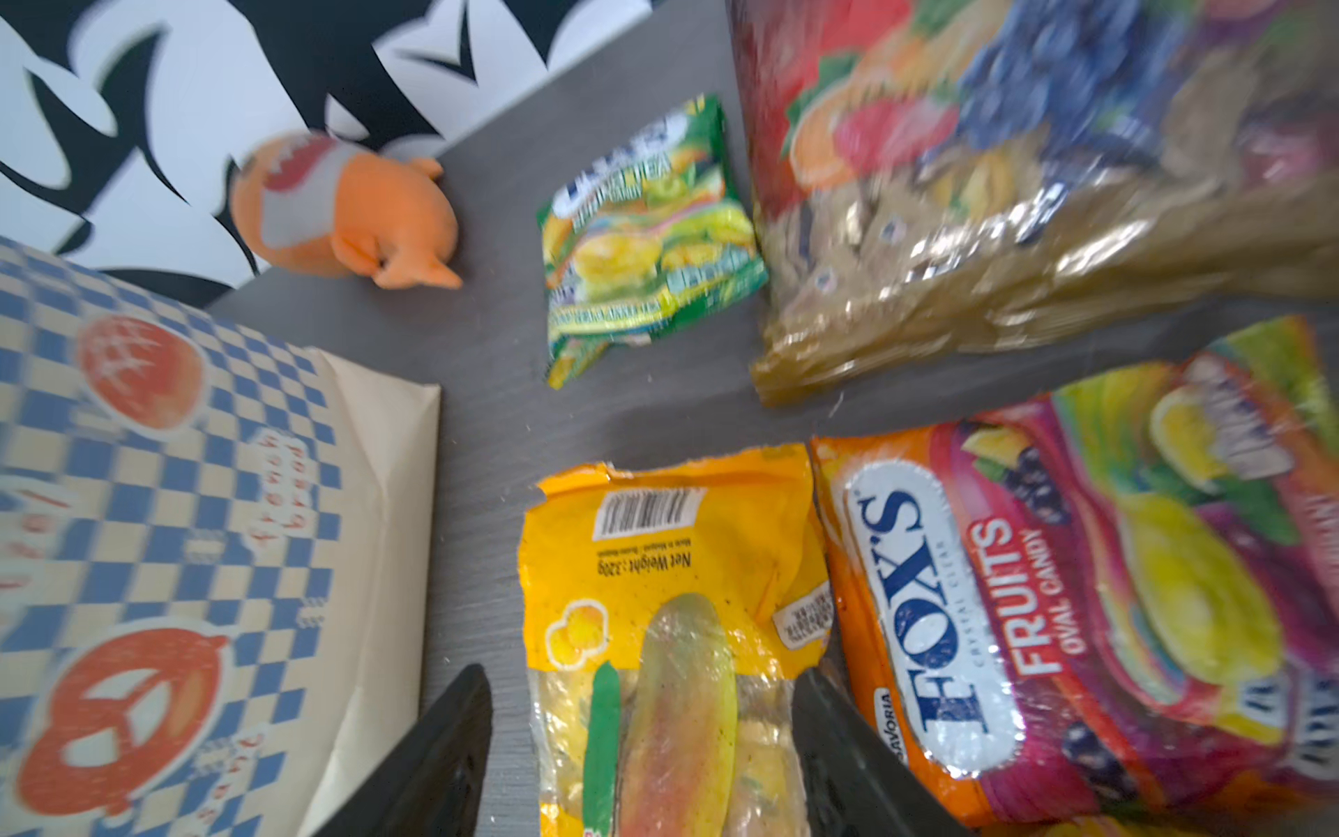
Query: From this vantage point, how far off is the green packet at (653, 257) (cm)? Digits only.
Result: 25.4
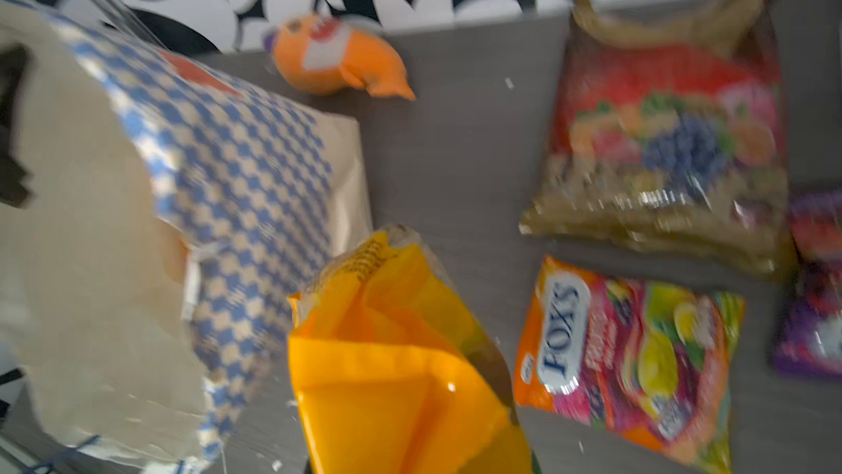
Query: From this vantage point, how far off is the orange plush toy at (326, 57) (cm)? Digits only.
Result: 48.0
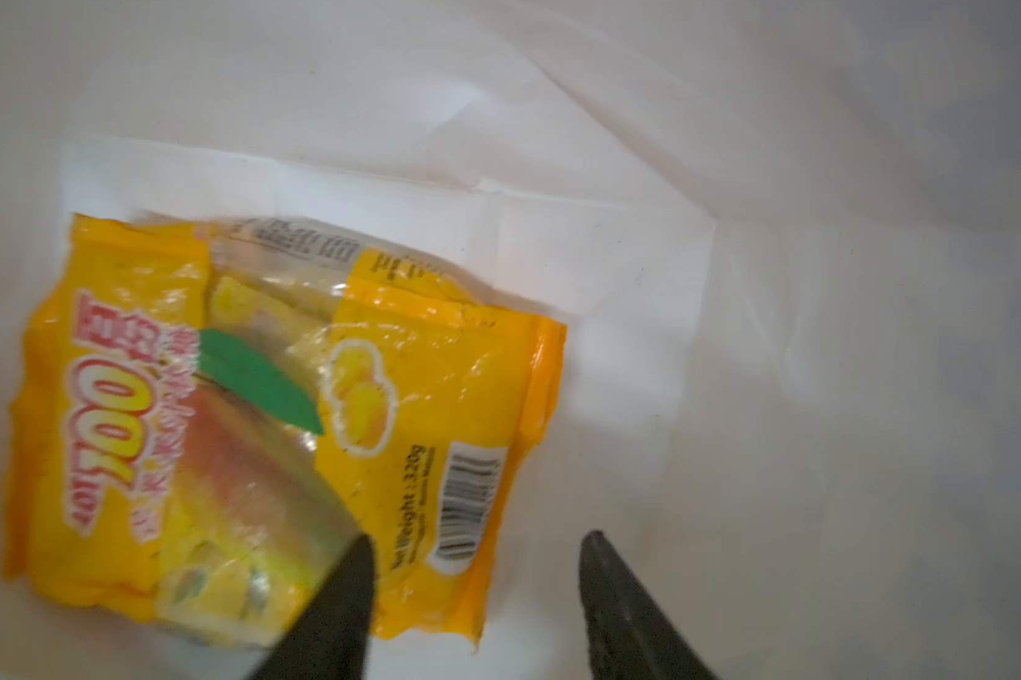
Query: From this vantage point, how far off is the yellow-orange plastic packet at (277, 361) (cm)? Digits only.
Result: 14.5
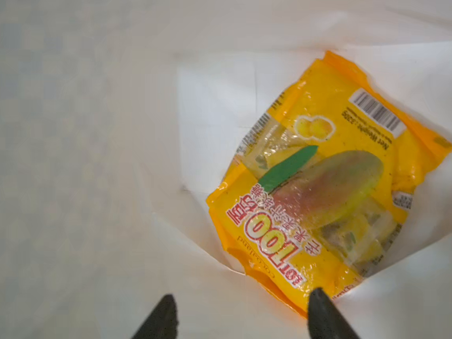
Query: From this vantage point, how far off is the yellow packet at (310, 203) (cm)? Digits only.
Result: 21.2
